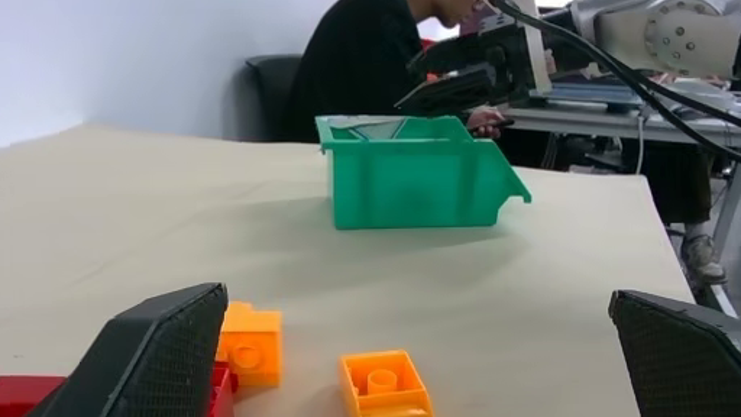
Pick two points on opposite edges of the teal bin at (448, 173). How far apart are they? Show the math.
Physical size ~ 14.6 cm
Endpoints: (330, 173), (514, 173)
Size in the image = 514 - 330 = 184 px
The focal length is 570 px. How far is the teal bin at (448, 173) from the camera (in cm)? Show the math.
Distance from the camera = focal length * physical size / size in the image = 570 * 14.6 / 184 = 45.2 cm
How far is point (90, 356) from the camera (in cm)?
6.8
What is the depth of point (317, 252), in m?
0.436
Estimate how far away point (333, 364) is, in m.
0.290
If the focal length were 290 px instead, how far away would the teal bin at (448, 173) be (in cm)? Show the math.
Distance from the camera = focal length * physical size / size in the image = 290 * 14.6 / 184 = 23.0 cm
